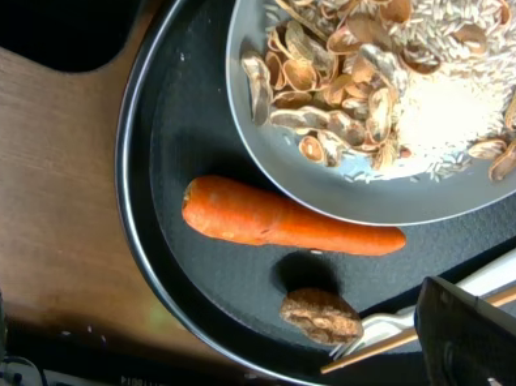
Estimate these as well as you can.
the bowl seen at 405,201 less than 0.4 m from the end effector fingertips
Yes

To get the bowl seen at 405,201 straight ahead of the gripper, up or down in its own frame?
Down

